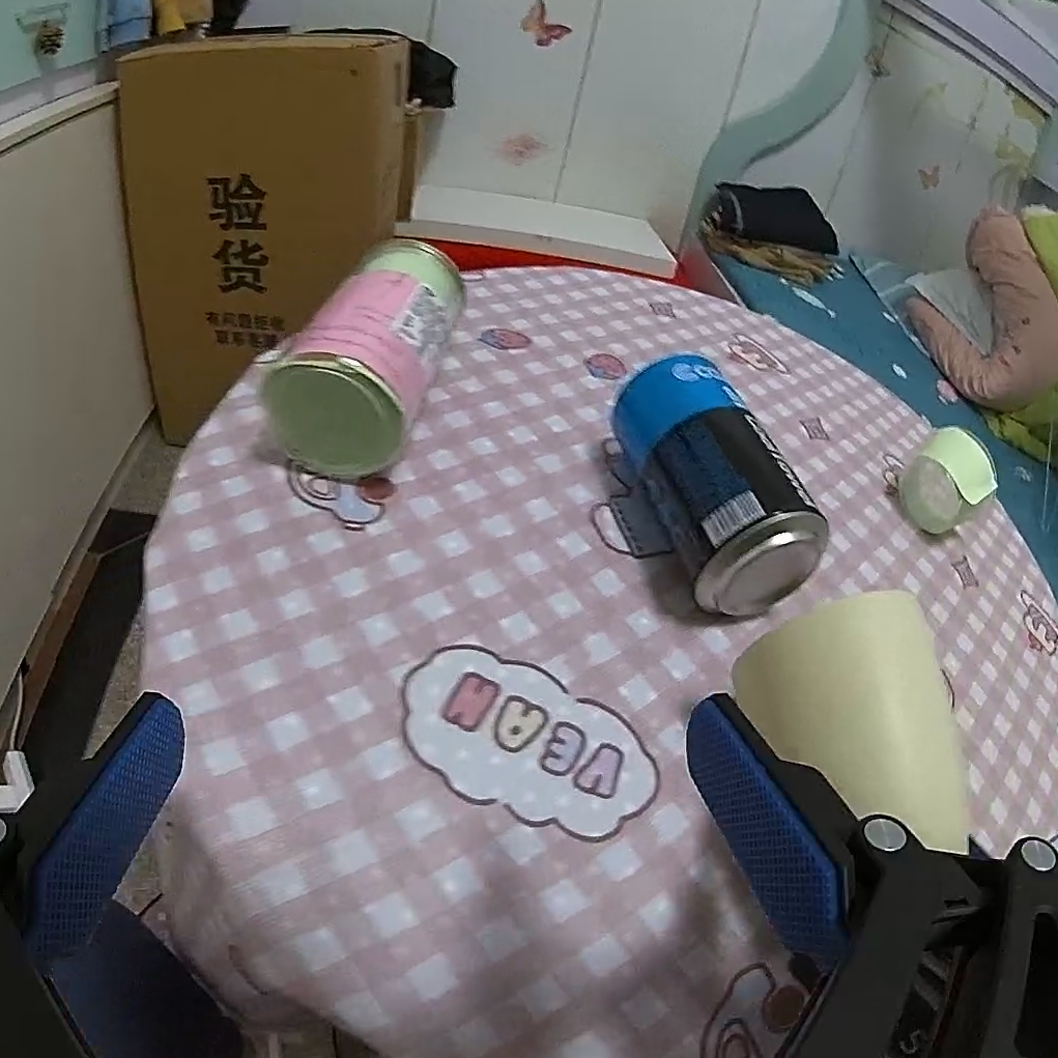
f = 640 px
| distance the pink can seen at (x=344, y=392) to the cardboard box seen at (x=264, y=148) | 82.6 centimetres |
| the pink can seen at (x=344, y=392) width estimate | 6.0 centimetres |
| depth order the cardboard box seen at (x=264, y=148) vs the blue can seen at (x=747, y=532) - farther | the cardboard box |
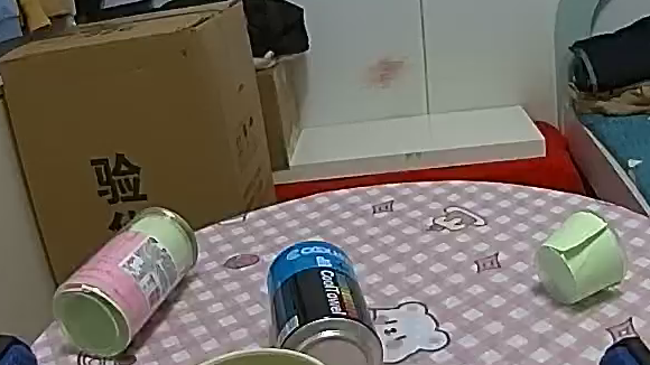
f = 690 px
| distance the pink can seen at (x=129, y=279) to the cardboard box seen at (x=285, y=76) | 132.8 centimetres |
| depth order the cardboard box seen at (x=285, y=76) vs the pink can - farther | the cardboard box |
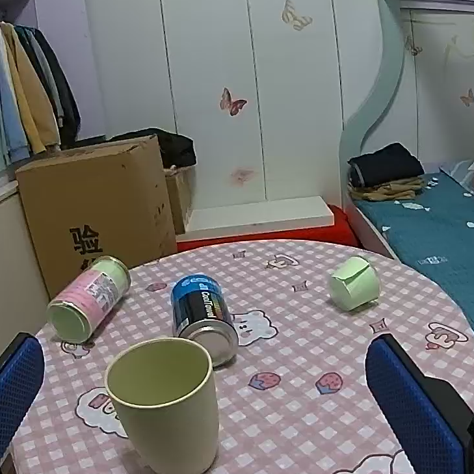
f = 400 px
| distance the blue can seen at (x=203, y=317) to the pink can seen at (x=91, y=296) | 17.5 centimetres |
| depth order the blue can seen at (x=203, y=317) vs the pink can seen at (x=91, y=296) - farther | the pink can |
